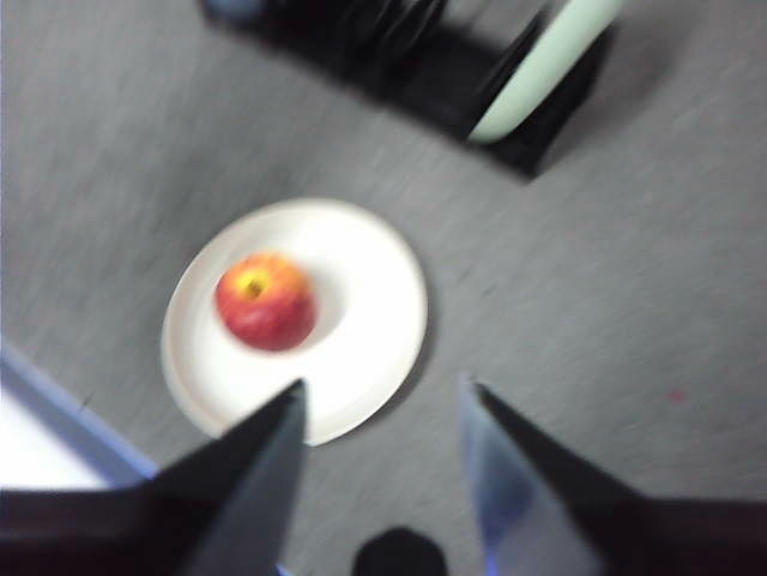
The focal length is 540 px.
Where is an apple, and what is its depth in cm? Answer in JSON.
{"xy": [266, 301], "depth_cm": 37.9}
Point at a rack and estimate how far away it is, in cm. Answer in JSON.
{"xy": [396, 53], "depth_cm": 51.1}
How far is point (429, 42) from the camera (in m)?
0.543
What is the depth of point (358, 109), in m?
0.540
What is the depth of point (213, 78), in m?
0.567
